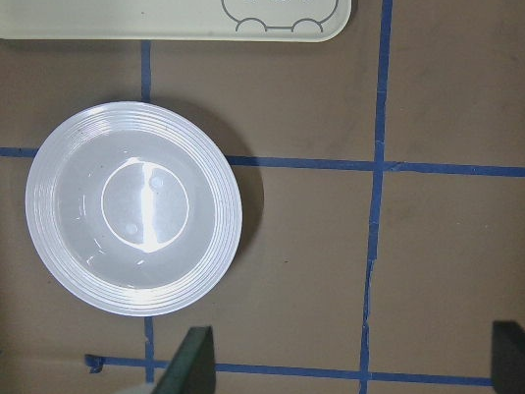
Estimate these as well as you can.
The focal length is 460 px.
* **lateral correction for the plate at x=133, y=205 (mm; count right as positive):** -208
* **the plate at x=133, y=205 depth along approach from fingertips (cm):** 33
